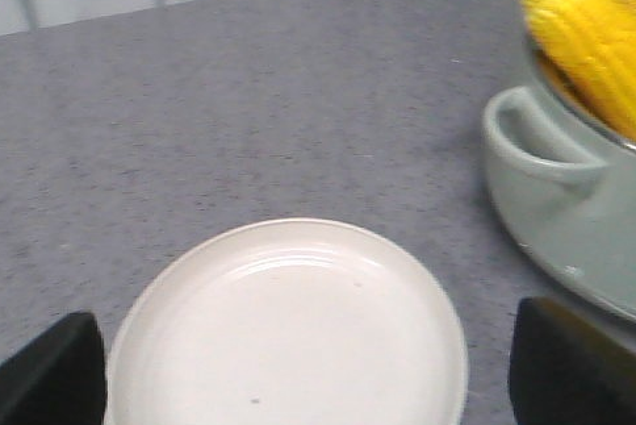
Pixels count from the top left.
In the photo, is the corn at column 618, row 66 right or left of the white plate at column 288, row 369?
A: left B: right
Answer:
B: right
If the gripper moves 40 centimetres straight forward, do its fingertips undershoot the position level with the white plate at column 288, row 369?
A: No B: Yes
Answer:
A: No
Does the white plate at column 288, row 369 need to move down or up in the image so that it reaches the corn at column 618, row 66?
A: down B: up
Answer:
B: up
